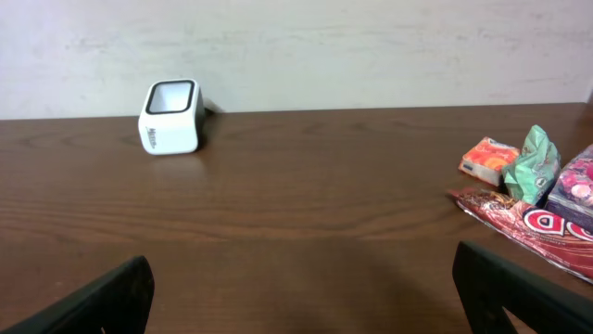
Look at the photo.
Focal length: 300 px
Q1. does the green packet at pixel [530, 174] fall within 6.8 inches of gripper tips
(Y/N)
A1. N

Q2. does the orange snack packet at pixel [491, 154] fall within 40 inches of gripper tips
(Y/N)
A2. Y

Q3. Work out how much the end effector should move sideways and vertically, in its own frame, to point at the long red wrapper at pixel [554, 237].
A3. 9.8 inches right and 4.3 inches down

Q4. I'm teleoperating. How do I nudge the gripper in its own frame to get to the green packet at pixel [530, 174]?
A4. 10.3 inches right, 3.0 inches down and 8.9 inches forward

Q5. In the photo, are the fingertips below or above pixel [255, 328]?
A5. above

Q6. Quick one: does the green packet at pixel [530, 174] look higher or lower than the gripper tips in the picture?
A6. higher

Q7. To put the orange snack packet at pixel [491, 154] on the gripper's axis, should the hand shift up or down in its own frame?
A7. down

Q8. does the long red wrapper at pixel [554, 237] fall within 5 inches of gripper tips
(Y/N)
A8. N

